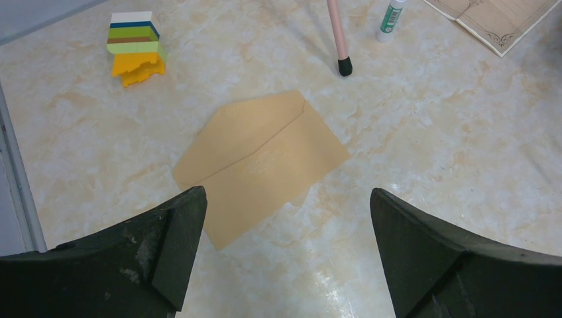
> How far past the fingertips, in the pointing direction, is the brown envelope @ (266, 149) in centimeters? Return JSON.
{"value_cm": 19.0}
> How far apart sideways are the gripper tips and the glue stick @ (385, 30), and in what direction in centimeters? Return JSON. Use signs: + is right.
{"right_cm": 14.9}
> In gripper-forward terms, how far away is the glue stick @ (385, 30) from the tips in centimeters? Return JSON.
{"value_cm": 34.4}
